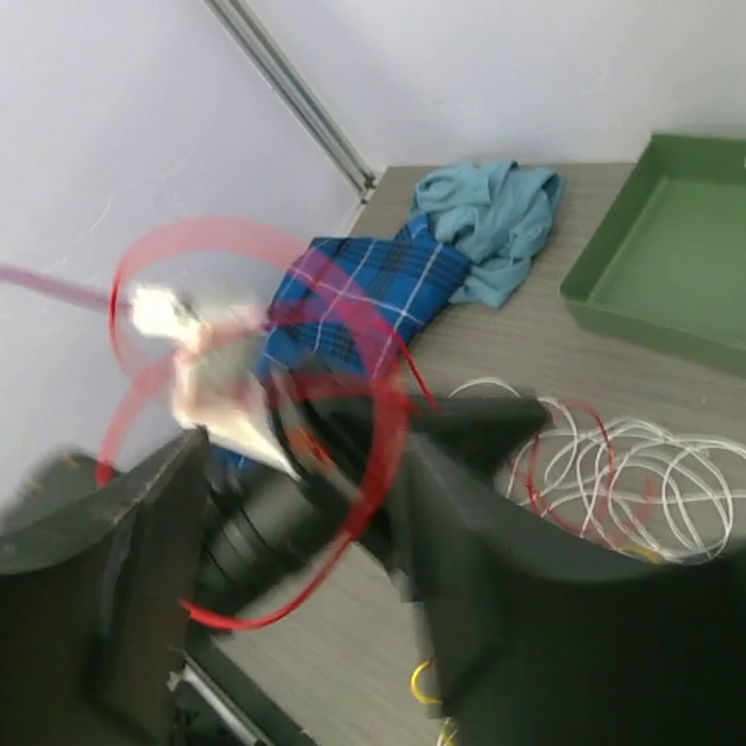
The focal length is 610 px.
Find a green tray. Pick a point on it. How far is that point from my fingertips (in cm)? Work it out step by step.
Where the fingertips would meet: pixel (300, 445), depth ≈ 14.9 cm
Green tray: pixel (690, 271), depth ≈ 58.0 cm
Forward = object depth - fingertip depth = 58.0 - 14.9 = 43.1 cm
Right of the fingertips ≈ 36.7 cm
Down from the fingertips ≈ -11.5 cm
Total distance = √(forward² + right² + down²) = √(43.1² + 36.7² + (-11.5)²) = 57.8 cm
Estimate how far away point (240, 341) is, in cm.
22.7
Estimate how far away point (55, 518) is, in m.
0.087
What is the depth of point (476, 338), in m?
0.690
